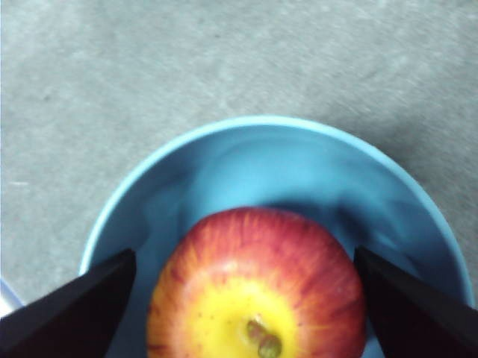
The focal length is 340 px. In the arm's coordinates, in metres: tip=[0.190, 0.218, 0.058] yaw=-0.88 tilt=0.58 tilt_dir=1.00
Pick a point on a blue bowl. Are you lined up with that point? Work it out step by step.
Blue bowl: at (246, 160)
Going straight down, the gripper lands at: (247, 258)
Error right in the image ≈ -0.001 m
Error up in the image ≈ 0.038 m
Image right, in the arm's axes = (cos(yaw), sin(yaw)) = (cos(-0.88), sin(-0.88)) = (0.637, -0.771)
Image up, in the arm's axes = (-sin(yaw), cos(yaw)) = (0.771, 0.637)
Move = error right × image right + error up × image up = -0.001 × (0.637, -0.771) + 0.038 × (0.771, 0.637) = (0.029, 0.025) m
Goal = tip + move = (0.190, 0.218) + (0.029, 0.025) = (0.219, 0.243) m
Distance to move = √(0.029² + 0.025²) = 0.038 m
Lined up (within 0.02 m)? 0.038 ≥ 0.02, so no
